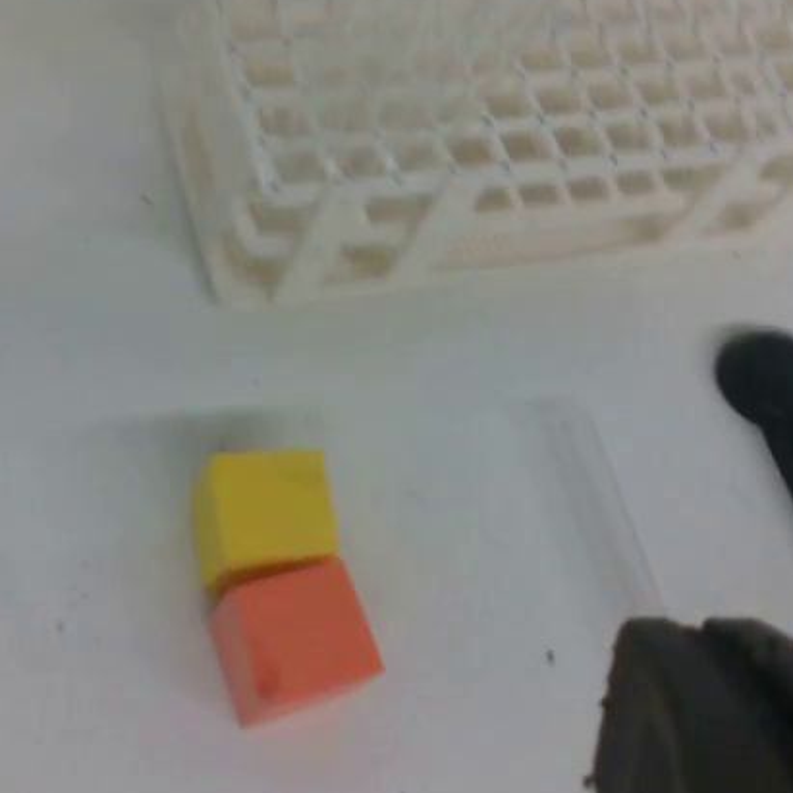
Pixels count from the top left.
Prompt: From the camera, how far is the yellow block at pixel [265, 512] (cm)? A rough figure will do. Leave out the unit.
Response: 35

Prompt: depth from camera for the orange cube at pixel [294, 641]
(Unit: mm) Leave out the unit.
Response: 331

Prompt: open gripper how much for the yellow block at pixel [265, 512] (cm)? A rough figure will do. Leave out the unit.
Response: 4

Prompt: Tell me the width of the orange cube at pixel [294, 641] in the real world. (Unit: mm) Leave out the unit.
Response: 46

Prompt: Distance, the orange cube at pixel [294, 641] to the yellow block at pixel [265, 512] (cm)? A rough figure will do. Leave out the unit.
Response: 4

